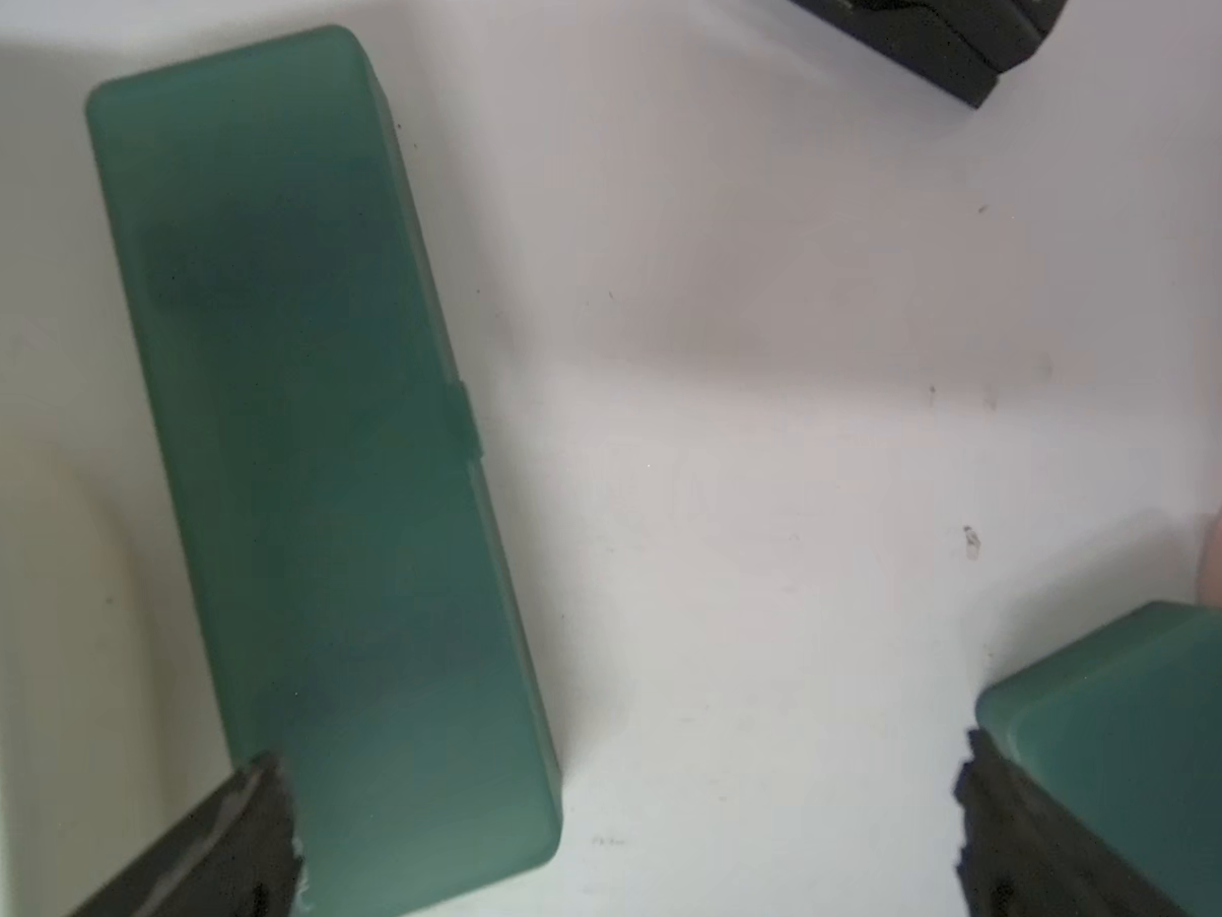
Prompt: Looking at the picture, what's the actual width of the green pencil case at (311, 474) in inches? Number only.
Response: 2.9

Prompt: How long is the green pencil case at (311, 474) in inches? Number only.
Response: 7.8

